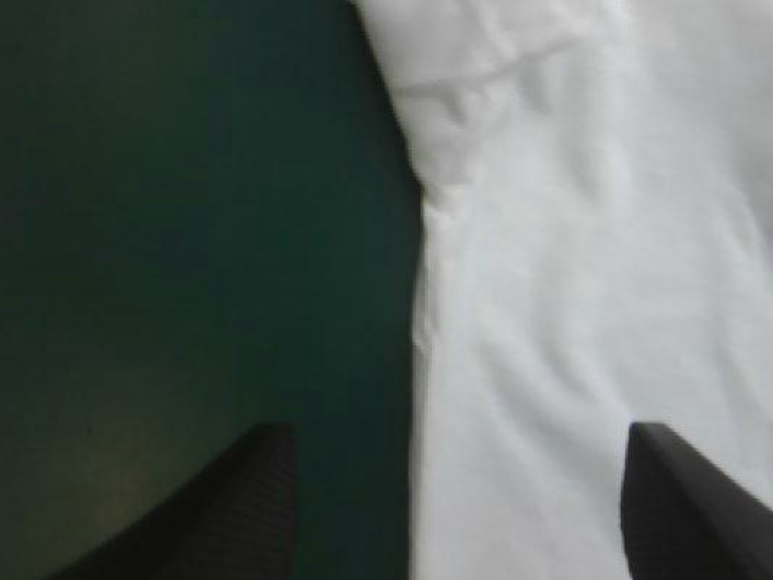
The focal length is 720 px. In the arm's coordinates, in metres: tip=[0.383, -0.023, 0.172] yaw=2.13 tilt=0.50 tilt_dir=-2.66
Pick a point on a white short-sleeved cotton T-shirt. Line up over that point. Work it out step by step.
White short-sleeved cotton T-shirt: pixel (672, 164)
Going straight down, the gripper lands at: (452, 433)
Error right in the picture ≈ 0.072 m
Error up in the picture ≈ 0.081 m
Picture right, in the arm's axes = (cos(yaw), sin(yaw)) = (cos(2.13), sin(2.13)) = (-0.531, 0.848)
Picture up, in the arm's axes = (-sin(yaw), cos(yaw)) = (-0.848, -0.531)
Move = error right · picture right + error up · picture up = 0.072 · (-0.531, 0.848) + 0.081 · (-0.848, -0.531) = (-0.107, 0.018) m
Goal = tip + move = (0.383, -0.023) + (-0.107, 0.018) = (0.276, -0.005) m
Distance to move = √((-0.107)² + 0.018²) = 0.109 m
Already lined up (within 0.02 m)? 0.109 ≥ 0.02, so no
